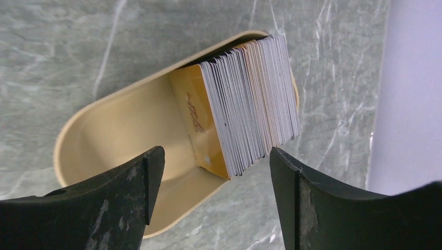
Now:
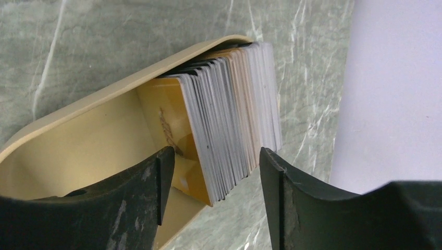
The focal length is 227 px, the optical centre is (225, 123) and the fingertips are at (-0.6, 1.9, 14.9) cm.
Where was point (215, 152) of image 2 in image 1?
[232, 130]
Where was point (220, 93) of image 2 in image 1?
[236, 78]
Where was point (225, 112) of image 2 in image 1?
[241, 95]
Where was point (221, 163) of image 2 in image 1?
[238, 140]
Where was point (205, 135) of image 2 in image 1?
[222, 114]
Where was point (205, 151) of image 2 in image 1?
[223, 128]
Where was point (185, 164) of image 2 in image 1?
[206, 141]
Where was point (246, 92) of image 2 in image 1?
[260, 78]
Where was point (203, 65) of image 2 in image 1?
[221, 55]
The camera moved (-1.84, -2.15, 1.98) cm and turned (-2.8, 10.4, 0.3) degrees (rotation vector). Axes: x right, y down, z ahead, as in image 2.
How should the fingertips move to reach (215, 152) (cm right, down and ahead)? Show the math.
Same point in image 1: (232, 130)
Lens distortion: small
Corrected for the turn = (232, 130) rotated by (2.8, -10.4, -0.3) degrees = (191, 119)
Parallax in y = 119 - 152 = -33 px
Pixels from centre = 119 - 123 = -4 px
Depth = (focal length * move down - pixels from centre * move ahead) / parallax = (227 * (-2.15) - (-4) * 1.98) / (-33) = (-488.05 - (-7.92)) / (-33) = -480.13 / (-33) = 14.5 cm
Right of the camera = (x - centre x) * depth / focal length = (215 - 225) * 14.5 / 227 = -0.6 cm
Down from the camera = (y - centre y) * depth / focal length = (152 - 123) * 14.5 / 227 = 1.9 cm
Offset = (right, down, depth) - fingertips = (-0.6, 1.9, 14.5) - (-0.6, 1.9, 14.9) = (0.0, 0.0, -0.4) cm
Would the fingertips close on that exact spot? yes
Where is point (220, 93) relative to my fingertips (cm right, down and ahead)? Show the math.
Same point in image 1: (236, 78)
Lens distortion: small
Corrected for the turn = (236, 78) rotated by (2.8, -10.4, -0.3) degrees = (194, 66)
Parallax in y = 66 - 93 = -27 px
Pixels from centre = 66 - 123 = -57 px
Depth = (focal length * move down - pixels from centre * move ahead) / parallax = (227 * (-2.15) - (-57) * 1.98) / (-27) = (-488.05 - (-112.86)) / (-27) = -375.19 / (-27) = 13.9 cm
Right of the camera = (x - centre x) * depth / focal length = (220 - 225) * 13.9 / 227 = -0.3 cm
Down from the camera = (y - centre y) * depth / focal length = (93 - 123) * 13.9 / 227 = -1.8 cm
Offset = (right, down, depth) - fingertips = (-0.3, -1.8, 13.9) - (-0.6, 1.9, 14.9) = (0.3, -3.7, -1.0) cm
Would the fingertips close on that exact spot? no
